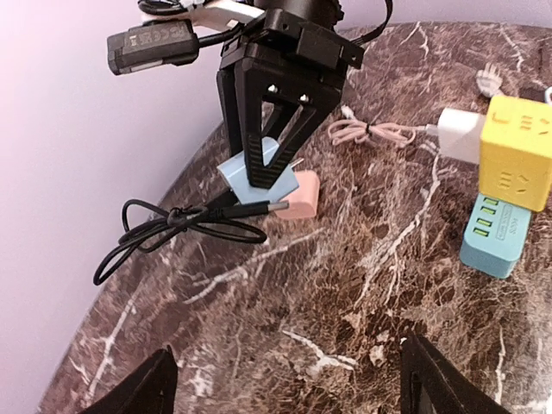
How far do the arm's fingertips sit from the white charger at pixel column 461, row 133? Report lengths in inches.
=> Approximately 8.5 in.
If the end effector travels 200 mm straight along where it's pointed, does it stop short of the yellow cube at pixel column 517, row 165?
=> no
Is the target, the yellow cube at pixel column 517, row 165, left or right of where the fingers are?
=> Confirmed: right.
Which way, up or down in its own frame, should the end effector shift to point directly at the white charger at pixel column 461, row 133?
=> Go up.
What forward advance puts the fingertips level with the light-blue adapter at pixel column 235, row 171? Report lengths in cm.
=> About 12.4 cm along the axis.
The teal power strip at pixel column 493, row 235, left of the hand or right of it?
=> From what I can see, right.
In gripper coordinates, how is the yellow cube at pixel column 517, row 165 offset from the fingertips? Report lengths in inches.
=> You'd move 6.5 in right, 2.1 in up and 3.5 in forward.
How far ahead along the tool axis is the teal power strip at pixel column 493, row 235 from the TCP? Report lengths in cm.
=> Approximately 9.0 cm.
